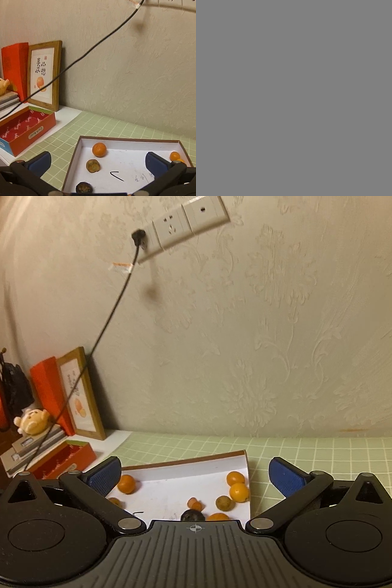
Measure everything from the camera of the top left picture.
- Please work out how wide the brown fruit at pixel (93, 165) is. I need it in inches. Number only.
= 1.5
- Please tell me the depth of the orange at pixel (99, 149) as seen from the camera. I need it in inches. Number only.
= 16.5
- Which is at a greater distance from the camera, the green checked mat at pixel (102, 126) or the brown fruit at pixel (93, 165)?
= green checked mat
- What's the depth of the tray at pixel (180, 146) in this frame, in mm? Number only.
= 418
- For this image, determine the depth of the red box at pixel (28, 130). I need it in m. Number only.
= 0.453
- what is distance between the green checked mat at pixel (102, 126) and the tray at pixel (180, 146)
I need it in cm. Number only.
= 30.3
